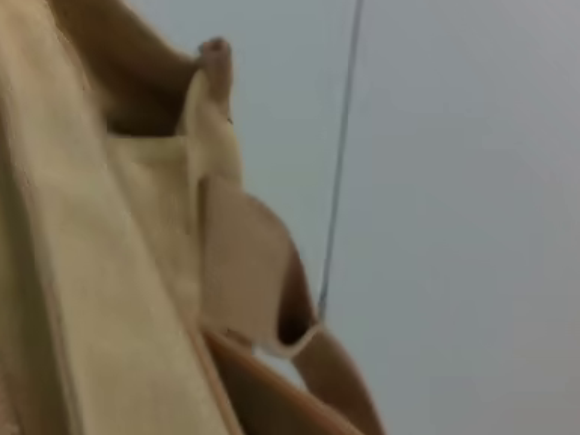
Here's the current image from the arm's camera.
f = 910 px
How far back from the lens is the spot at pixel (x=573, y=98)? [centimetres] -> around 57.1 cm
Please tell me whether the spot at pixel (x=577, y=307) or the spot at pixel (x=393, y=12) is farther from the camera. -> the spot at pixel (x=393, y=12)
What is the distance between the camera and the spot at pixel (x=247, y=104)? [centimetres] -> around 69.3 cm
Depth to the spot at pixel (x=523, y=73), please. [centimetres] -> around 59.1 cm
